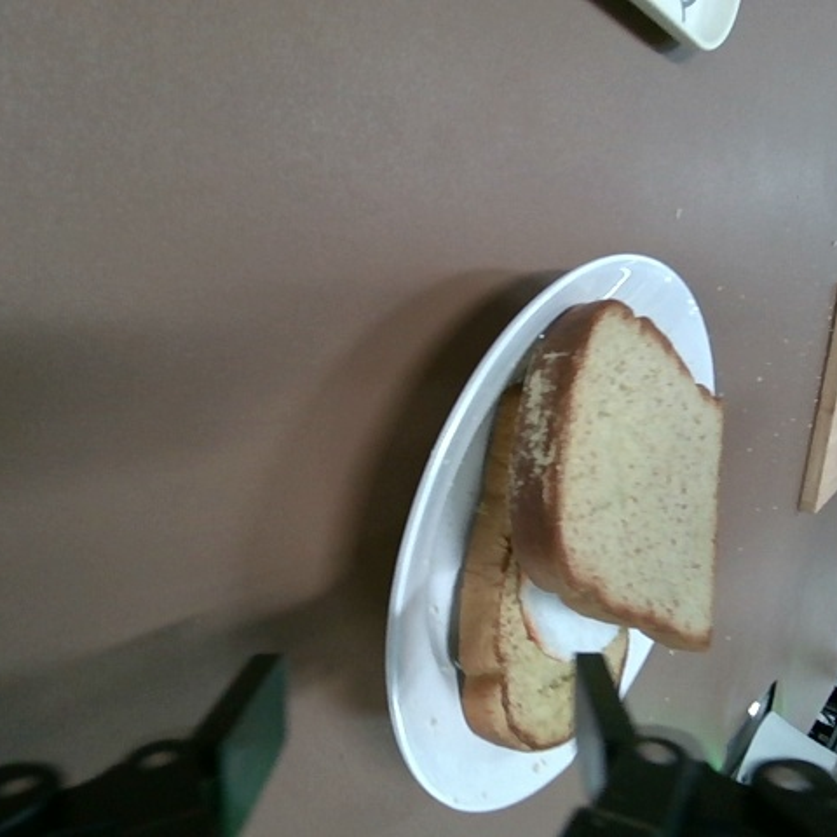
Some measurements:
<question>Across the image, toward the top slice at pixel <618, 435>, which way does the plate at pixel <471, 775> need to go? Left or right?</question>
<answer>right</answer>
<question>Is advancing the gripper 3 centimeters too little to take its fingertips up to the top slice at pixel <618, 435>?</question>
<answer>yep</answer>
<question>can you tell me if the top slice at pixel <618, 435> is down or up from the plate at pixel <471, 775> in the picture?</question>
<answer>up</answer>
